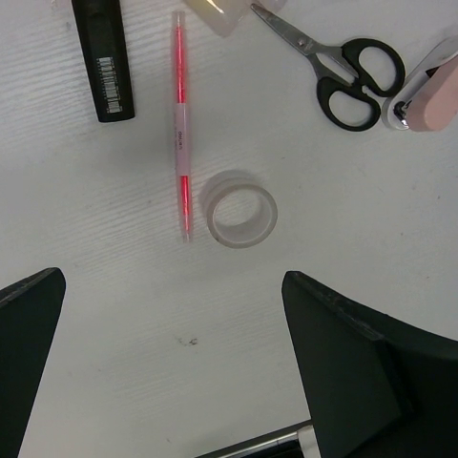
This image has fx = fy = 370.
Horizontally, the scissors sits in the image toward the right.
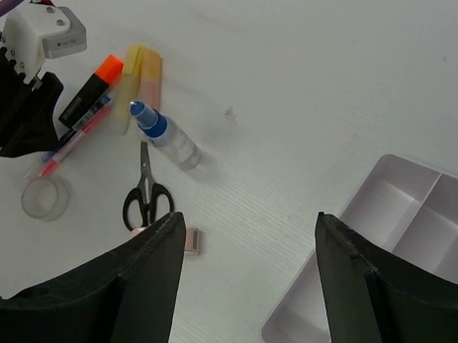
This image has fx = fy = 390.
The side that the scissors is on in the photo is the left.
